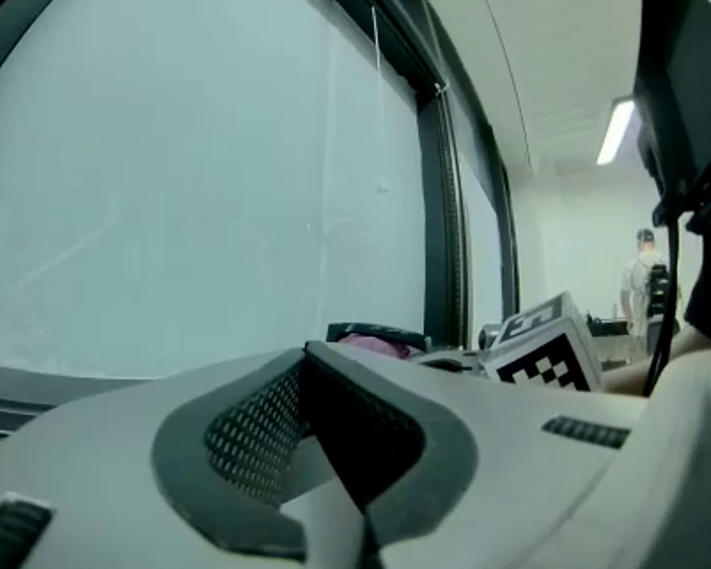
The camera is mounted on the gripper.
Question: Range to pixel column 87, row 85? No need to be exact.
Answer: I'd estimate 110 millimeters.

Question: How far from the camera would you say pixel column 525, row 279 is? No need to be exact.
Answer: It's 2562 millimeters away.

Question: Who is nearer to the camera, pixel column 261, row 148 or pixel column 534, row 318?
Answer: Should be pixel column 534, row 318.

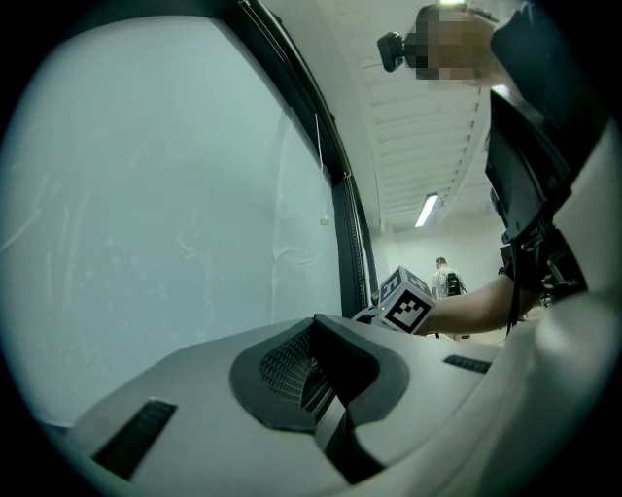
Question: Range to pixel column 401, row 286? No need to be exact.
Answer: I'd estimate 178 millimeters.

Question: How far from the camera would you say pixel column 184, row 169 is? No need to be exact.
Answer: It's 109 millimeters away.

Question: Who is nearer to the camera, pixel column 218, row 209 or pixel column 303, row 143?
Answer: Should be pixel column 218, row 209.

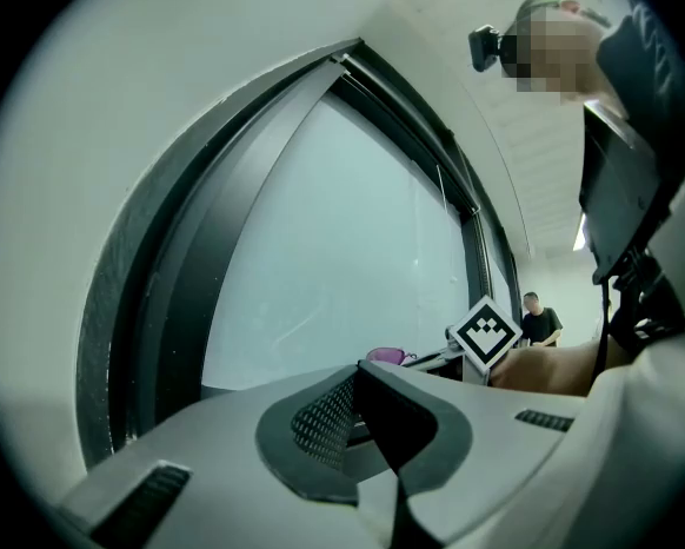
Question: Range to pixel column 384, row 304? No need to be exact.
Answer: I'd estimate 338 millimeters.

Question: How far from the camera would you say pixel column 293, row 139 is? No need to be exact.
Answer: It's 288 millimeters away.

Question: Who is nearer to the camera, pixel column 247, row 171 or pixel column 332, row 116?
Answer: Should be pixel column 247, row 171.

